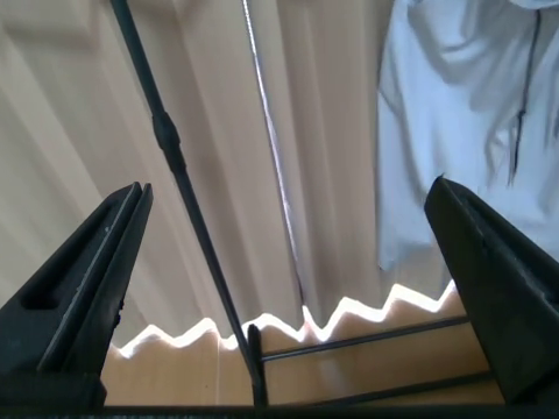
Point <14, 163> to point <168, 390>, how far in millimeters?
797 millimetres
Can you tell if point <147, 37> is more than 300 millimetres away from the camera? Write 1 for yes and 0 for no.
1
How far off is point <169, 23> from point <473, 116> in millimeters?
604 millimetres
